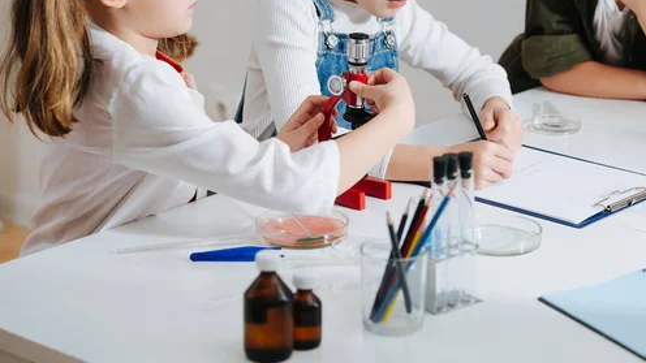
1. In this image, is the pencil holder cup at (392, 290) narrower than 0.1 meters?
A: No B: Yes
B
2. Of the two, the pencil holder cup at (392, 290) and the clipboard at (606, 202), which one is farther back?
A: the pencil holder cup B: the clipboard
B
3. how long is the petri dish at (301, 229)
0.1 meters
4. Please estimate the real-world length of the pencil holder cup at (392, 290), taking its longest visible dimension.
0.1 meters
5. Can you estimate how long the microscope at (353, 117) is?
0.2 meters
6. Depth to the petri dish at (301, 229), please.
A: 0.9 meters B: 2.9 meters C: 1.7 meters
C
